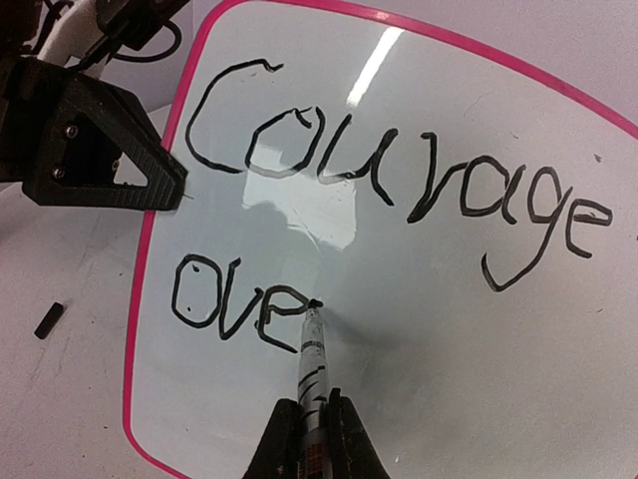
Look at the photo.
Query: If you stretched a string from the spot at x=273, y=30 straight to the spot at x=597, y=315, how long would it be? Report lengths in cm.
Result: 19.5 cm.
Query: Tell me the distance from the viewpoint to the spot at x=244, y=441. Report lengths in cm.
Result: 16.2 cm.
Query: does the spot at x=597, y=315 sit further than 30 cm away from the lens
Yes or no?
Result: No.
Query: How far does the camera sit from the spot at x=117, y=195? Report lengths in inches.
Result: 5.5 in.
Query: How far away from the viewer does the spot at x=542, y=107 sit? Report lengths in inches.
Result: 4.4 in.
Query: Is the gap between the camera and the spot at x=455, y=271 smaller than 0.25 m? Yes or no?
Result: Yes.
